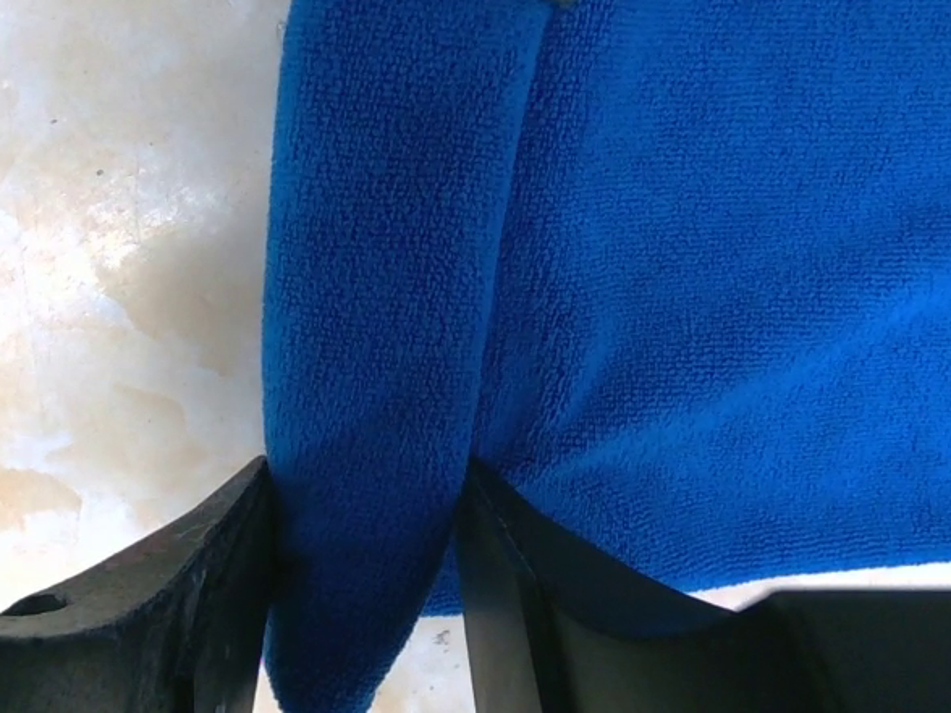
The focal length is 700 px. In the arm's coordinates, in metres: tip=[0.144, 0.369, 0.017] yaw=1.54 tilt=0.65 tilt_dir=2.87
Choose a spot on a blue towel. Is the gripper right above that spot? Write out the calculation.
Blue towel: at (668, 269)
Spot straight below the gripper: (367, 468)
Gap right in the picture ≈ 0.058 m
Gap up in the picture ≈ 0.043 m
Picture right, in the arm's axes = (cos(yaw), sin(yaw)) = (cos(1.54), sin(1.54)) = (0.031, 1.000)
Picture up, in the arm's axes = (-sin(yaw), cos(yaw)) = (-1.000, 0.031)
Move = gap right × picture right + gap up × picture up = 0.058 × (0.031, 1.000) + 0.043 × (-1.000, 0.031) = (-0.041, 0.059) m
Target = tip + move = (0.144, 0.369) + (-0.041, 0.059) = (0.103, 0.428) m
Length of the move = √((-0.041)² + 0.059²) = 0.072 m
Lined up (within 0.02 m)? 0.072 ≥ 0.02, so no
